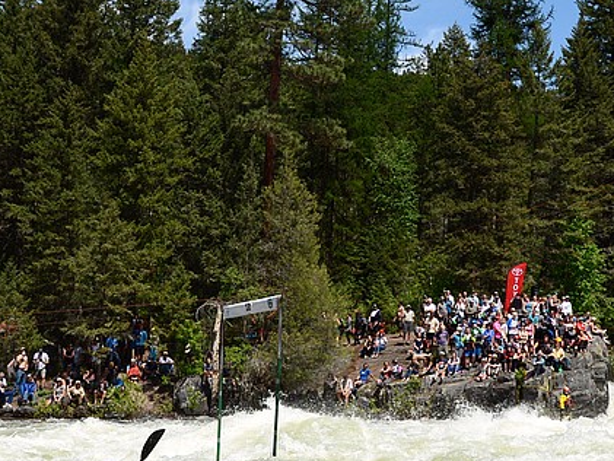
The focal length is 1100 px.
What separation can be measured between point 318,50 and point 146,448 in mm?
29060

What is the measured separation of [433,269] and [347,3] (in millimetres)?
11493

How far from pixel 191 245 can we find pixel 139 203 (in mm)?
3070

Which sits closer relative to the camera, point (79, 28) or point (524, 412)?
point (524, 412)

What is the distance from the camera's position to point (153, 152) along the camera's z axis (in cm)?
3867

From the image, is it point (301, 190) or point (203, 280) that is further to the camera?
point (203, 280)

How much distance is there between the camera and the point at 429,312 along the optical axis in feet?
120

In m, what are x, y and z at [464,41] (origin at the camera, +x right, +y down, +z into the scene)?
(7.07, -8.49, 48.81)

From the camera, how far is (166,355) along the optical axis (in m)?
35.9

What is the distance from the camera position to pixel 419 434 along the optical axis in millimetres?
26429

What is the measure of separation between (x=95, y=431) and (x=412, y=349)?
36.3 feet

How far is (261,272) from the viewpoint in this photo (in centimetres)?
3471

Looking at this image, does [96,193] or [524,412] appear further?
[96,193]

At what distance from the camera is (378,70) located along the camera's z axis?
54.8 meters

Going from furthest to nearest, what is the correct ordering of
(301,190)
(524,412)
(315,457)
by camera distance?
(301,190) > (524,412) > (315,457)

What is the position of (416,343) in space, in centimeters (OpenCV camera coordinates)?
(352, 360, 3521)

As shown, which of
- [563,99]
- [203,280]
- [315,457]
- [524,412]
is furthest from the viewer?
[563,99]

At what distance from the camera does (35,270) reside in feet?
120

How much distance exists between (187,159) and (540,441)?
746 inches

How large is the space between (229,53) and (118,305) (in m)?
13.9

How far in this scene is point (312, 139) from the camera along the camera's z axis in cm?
4557

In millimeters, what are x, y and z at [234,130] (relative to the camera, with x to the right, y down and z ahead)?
(-2724, -3844, 42760)

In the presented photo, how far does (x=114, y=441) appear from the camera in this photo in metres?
26.0
